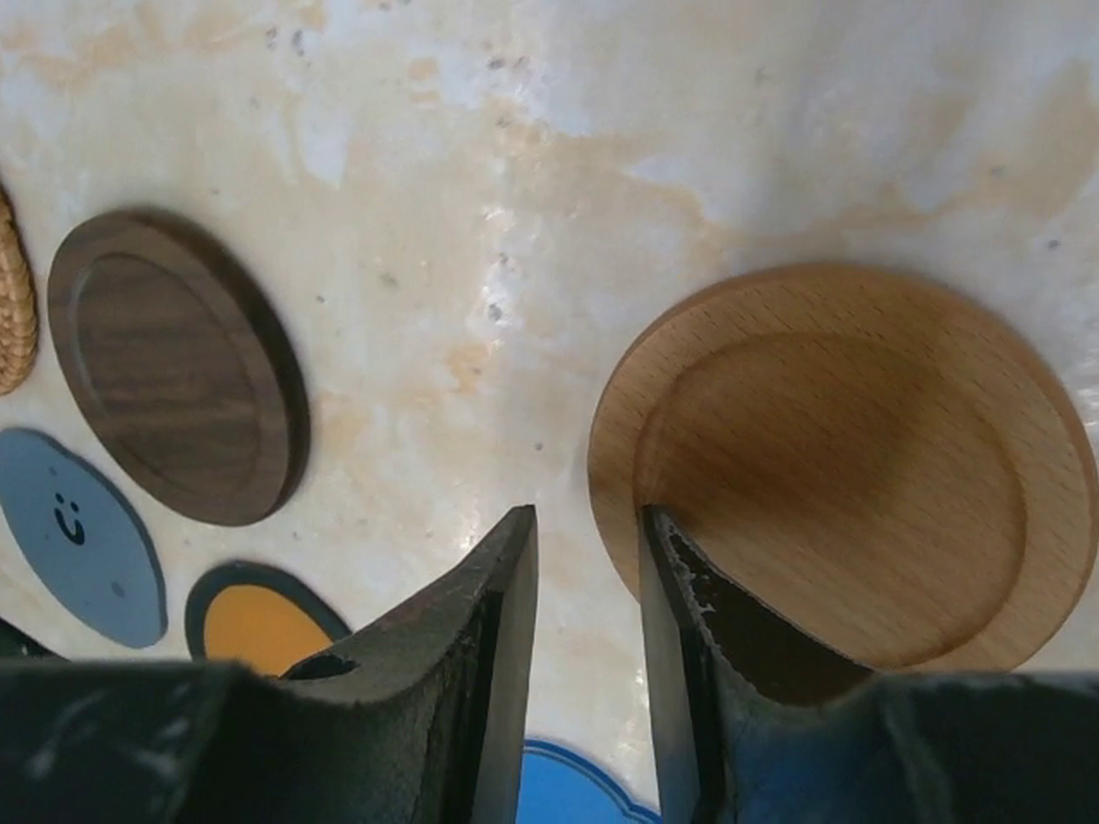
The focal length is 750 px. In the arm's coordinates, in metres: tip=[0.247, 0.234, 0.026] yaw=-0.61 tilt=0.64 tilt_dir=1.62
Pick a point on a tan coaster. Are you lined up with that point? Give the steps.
Tan coaster: pixel (837, 416)
Where the gripper would land if lowered vertically: (603, 503)
Offset right in the image ≈ 0.044 m
Offset up in the image ≈ 0.027 m
Image right, in the arm's axes = (cos(yaw), sin(yaw)) = (cos(-0.61), sin(-0.61)) = (0.820, -0.573)
Image up, in the arm's axes = (-sin(yaw), cos(yaw)) = (0.573, 0.820)
Move = offset right * image right + offset up * image up = 0.044 * (0.820, -0.573) + 0.027 * (0.573, 0.820) = (0.052, -0.003) m
Goal = tip + move = (0.247, 0.234) + (0.052, -0.003) = (0.299, 0.231) m
Distance to move = sqrt(0.052^2 + (-0.003)^2) = 0.052 m
Lined up (within 0.02 m)? 0.052 >= 0.02, so no
